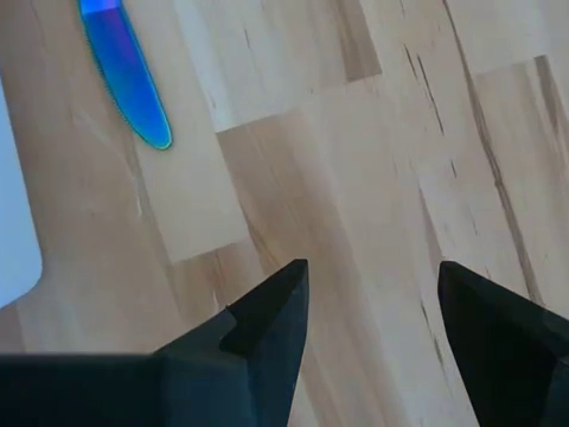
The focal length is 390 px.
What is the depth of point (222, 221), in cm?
18.2
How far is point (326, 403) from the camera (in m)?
0.187
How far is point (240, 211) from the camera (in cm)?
18.3
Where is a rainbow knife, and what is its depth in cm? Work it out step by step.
Location: (112, 39)
Opposite edges: (106, 81), (146, 65)
Apparent size = √((146 − 106)² + (81 − 65)²) = 43 px
Real size ≈ 1.9 cm
Distance = focal length × real size ÷ apparent size = 390 × 1.9 ÷ 43 = 17.2 cm
